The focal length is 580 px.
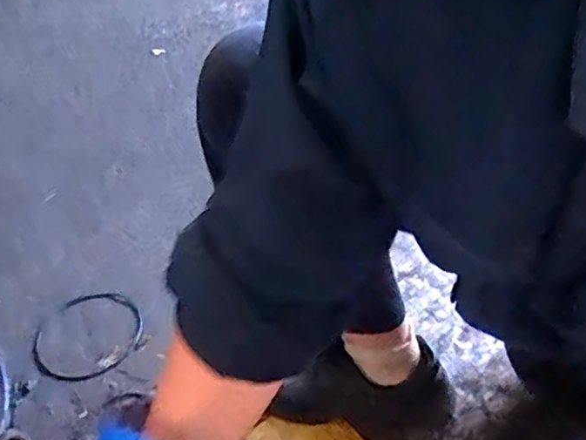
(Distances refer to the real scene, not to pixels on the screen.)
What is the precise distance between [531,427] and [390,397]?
0.166 meters

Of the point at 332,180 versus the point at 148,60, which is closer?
the point at 332,180

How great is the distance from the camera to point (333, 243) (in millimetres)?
354

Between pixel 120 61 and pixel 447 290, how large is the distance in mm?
860

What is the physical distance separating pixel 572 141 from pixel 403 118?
0.225 feet

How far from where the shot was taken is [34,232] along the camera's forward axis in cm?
100.5

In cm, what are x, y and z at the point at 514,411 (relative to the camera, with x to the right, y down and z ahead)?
(26.6, 23.0, 70.2)

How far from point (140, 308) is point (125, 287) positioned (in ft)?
0.185

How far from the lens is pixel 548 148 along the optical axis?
241 mm

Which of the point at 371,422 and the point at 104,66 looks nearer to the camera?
the point at 371,422

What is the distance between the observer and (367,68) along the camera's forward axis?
0.254 m

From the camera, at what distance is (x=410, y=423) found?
0.718 meters

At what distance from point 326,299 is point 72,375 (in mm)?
565

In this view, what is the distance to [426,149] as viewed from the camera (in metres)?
0.264

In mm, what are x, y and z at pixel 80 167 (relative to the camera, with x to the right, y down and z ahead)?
(-399, -98, 1098)

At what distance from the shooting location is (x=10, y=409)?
2.490 feet

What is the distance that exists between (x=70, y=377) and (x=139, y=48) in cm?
79.0

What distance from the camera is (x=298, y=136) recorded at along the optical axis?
1.064ft

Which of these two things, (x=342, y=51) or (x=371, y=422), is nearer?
(x=342, y=51)

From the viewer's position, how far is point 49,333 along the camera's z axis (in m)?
0.844

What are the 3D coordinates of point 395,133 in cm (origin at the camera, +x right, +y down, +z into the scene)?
(4.7, -3.9, 26.7)

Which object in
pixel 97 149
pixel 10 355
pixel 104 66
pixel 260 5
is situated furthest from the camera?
pixel 260 5

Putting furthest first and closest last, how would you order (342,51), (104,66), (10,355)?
(104,66)
(10,355)
(342,51)
